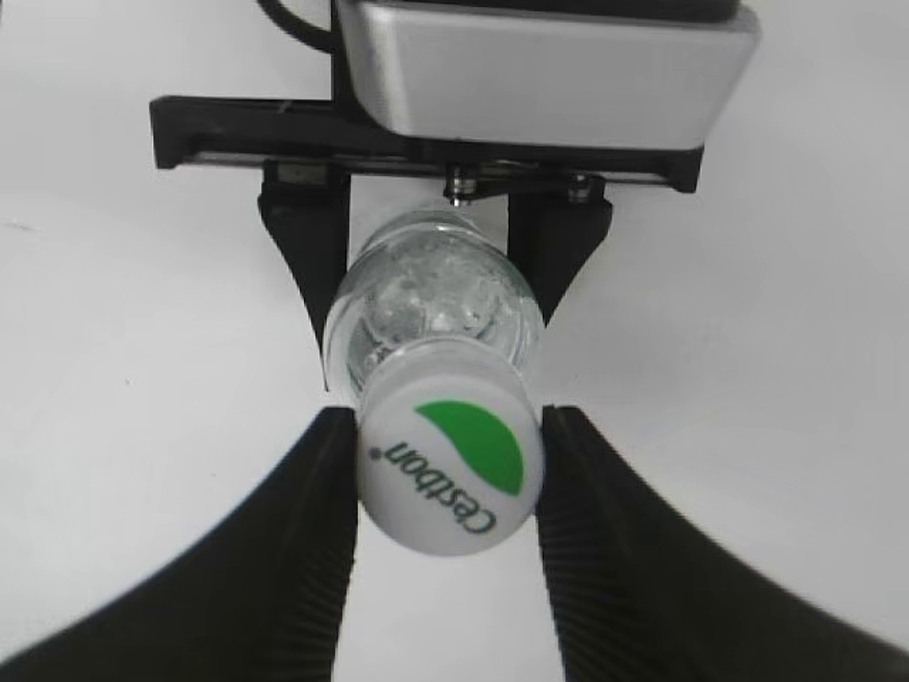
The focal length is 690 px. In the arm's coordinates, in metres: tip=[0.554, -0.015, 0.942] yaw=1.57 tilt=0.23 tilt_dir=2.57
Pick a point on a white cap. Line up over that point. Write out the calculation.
White cap: pixel (448, 461)
Spot straight below the gripper: (451, 461)
Error right in the image ≈ -0.002 m
Error up in the image ≈ 0.005 m
Image right, in the arm's axes = (cos(yaw), sin(yaw)) = (cos(1.57), sin(1.57)) = (0.001, 1.000)
Image up, in the arm's axes = (-sin(yaw), cos(yaw)) = (-1.000, 0.001)
Move = error right * image right + error up * image up = -0.002 * (0.001, 1.000) + 0.005 * (-1.000, 0.001) = (-0.005, -0.002) m
Target = tip + move = (0.554, -0.015) + (-0.005, -0.002) = (0.549, -0.017) m
Length of the move = sqrt((-0.005)^2 + (-0.002)^2) = 0.005 m
Lined up already (within 0.02 m)? 0.005 < 0.02, so yes
